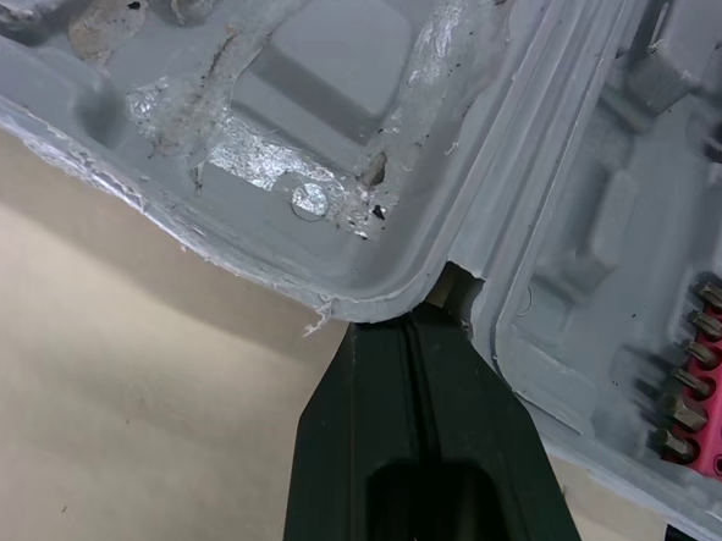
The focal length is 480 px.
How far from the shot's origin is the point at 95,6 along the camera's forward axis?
9.1 cm

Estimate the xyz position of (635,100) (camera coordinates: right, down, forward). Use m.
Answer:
(0.074, -0.046, 0.130)

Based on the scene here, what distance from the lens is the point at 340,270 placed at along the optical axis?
10.0 centimetres

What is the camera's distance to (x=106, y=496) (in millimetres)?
90

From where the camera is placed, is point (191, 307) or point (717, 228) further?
point (717, 228)

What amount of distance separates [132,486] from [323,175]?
7.3 cm

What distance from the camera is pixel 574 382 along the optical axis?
0.097 m

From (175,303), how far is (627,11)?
0.419ft

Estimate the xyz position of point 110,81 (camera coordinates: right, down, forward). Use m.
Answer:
(-0.048, -0.036, 0.091)

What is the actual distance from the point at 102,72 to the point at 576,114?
9.7cm

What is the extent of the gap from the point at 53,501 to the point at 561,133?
124 mm

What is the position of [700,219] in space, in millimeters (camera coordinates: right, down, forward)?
(94, -14, 132)

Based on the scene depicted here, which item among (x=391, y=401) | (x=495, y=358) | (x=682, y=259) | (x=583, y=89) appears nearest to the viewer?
(x=391, y=401)

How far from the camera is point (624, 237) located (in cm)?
12.5

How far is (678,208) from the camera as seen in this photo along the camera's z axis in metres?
0.133

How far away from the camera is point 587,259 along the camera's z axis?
11.6 centimetres

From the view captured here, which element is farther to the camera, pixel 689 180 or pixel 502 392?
pixel 689 180

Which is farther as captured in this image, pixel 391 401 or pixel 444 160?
pixel 444 160

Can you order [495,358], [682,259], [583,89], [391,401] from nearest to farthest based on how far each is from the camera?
[391,401], [495,358], [583,89], [682,259]

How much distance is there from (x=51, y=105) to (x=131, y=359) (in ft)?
0.159

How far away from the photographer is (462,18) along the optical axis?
12.1 cm

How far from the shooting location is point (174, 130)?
3.75 inches

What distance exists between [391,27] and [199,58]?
4.5 centimetres
